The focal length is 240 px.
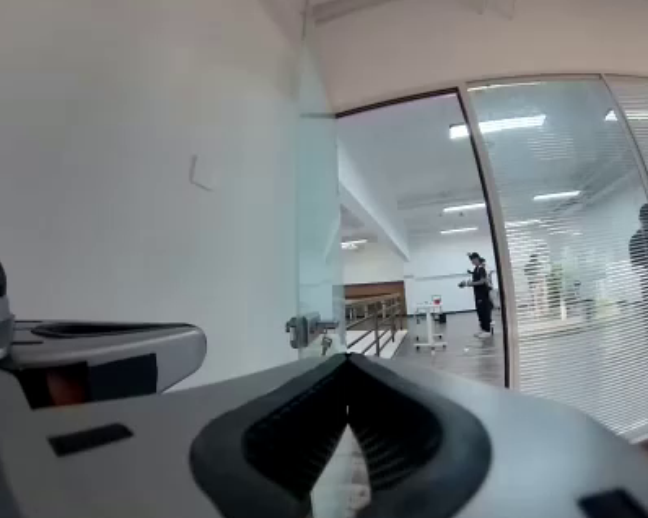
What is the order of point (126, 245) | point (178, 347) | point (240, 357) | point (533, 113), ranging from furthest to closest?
point (533, 113) > point (240, 357) > point (126, 245) > point (178, 347)

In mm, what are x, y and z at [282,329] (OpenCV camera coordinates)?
(-172, 292, 1007)

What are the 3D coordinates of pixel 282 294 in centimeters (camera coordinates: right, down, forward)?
(-17.5, 14.8, 104.0)

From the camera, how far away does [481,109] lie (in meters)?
1.13

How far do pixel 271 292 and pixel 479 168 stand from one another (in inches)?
49.07

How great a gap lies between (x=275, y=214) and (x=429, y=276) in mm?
4284

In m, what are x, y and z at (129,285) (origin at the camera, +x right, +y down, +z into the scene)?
(-0.423, 0.066, 0.472)

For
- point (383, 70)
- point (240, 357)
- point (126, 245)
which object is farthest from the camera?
point (383, 70)

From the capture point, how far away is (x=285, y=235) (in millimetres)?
1087

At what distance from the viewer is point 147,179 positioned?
0.51m

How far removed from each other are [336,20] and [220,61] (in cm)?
179.1

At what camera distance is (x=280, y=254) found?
1045mm

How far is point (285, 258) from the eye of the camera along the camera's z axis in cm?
107.8

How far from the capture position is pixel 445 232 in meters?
4.54

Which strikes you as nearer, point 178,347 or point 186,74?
point 178,347

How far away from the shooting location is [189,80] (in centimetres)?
59.0

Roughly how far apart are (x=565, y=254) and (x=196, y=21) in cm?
186.9

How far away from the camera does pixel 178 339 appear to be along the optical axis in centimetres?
13.1

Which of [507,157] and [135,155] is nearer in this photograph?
[135,155]

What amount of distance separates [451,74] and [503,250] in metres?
1.18

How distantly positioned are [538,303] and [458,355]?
2.78m

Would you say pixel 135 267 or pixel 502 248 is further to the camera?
pixel 502 248

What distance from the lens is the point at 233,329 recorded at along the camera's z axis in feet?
2.50
